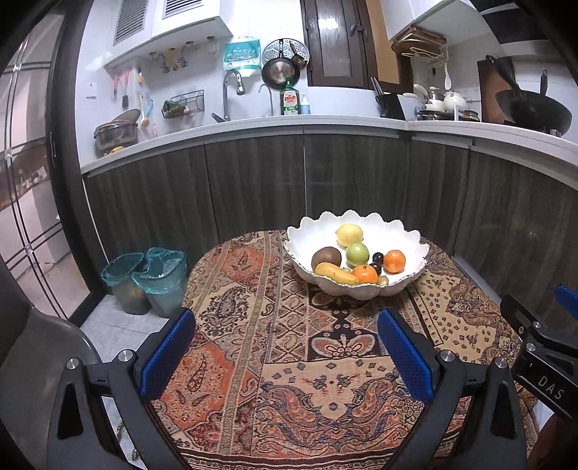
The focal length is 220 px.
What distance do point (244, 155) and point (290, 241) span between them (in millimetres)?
537

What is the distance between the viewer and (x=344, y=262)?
0.447 m

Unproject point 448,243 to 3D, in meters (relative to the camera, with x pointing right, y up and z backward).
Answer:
(0.507, 0.007, -0.561)

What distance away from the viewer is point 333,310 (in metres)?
0.339

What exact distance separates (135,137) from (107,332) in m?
1.143

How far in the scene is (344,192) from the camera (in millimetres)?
869

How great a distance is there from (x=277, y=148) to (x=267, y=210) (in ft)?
0.854

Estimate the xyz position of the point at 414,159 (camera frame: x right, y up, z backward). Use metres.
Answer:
(0.504, 0.339, -0.728)

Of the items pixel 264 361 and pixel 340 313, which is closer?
pixel 264 361

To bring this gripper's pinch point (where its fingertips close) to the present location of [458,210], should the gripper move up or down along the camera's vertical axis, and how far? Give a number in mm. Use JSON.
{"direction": "up", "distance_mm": 138}

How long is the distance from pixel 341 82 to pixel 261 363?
1503 millimetres

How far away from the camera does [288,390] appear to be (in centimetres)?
21.8

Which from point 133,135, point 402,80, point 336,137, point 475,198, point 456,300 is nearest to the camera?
point 456,300

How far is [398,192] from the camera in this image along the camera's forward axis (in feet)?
2.799

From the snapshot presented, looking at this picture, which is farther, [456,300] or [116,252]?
[116,252]

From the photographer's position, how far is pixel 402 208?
88.3 centimetres

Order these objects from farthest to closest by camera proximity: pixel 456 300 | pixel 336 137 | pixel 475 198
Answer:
1. pixel 336 137
2. pixel 475 198
3. pixel 456 300

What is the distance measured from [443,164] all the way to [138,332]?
1454 mm

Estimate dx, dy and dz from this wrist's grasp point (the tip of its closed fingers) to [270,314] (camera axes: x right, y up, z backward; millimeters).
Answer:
(-25, -73, -206)

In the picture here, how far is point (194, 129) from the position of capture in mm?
739

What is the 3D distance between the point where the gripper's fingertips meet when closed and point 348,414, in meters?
0.169

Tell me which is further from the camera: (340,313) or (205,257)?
(205,257)

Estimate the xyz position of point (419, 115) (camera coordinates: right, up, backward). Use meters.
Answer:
(0.845, 0.825, -1.043)

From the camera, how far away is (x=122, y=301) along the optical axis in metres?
0.932

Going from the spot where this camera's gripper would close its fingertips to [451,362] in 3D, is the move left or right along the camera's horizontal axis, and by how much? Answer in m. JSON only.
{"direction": "right", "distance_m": 0.061}

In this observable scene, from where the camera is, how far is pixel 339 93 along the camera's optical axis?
1.105 m

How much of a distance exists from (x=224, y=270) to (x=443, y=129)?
0.727 meters
